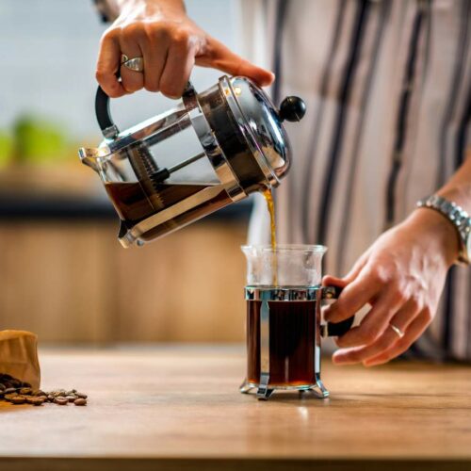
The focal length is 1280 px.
Q: Does the glass mug at pixel (287, 318) stretch wider than 6 cm?
A: Yes
Q: What does the plunger rod at pixel (175, 168) measure across? Report lengths in centimetres. Just the number.
A: 0.5
Q: Kindly provide the distance between the black handle at pixel (106, 113) and the french press at pixel (192, 156). Report lengths in centimetres. Just the number.
A: 8.6
Q: How distant is the glass mug at pixel (287, 318) from the plunger rod at pixel (175, 168)? Report lengths in centimetres. Just the number.
A: 16.4
